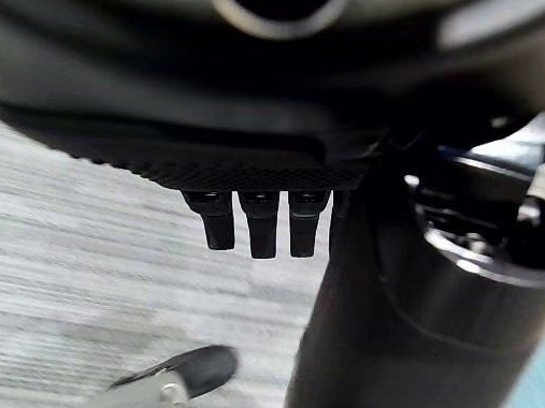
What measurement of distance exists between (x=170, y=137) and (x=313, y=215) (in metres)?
0.080

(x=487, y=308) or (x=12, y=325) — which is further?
(x=12, y=325)

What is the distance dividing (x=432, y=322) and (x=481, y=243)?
0.058ft

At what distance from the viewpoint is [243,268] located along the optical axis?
63.3cm

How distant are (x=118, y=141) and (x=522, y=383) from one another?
40.5 centimetres

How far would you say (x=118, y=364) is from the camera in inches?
21.19

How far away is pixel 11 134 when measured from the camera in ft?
2.112

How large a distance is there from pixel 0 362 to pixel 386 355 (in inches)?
25.98

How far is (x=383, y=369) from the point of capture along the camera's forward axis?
0.227ft

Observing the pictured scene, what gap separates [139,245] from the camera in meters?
0.612

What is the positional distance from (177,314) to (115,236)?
18.1 cm

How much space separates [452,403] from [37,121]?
0.100 m

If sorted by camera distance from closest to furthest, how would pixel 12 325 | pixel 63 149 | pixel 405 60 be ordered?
pixel 405 60
pixel 63 149
pixel 12 325

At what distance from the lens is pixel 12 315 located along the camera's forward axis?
537mm

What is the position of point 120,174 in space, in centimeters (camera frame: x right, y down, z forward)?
(-29.0, -5.5, 65.5)

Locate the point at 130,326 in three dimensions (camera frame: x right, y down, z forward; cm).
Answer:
(-24.1, 21.0, 56.1)

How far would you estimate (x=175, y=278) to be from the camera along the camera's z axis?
60.3cm

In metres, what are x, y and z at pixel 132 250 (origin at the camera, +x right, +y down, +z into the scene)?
(-0.252, 0.086, 0.607)

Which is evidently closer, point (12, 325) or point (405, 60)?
point (405, 60)

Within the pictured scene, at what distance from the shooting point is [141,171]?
8.2cm

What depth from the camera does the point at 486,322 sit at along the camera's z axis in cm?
5.6

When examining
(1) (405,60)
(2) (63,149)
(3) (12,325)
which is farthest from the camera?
(3) (12,325)

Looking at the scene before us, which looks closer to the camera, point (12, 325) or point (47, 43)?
point (47, 43)
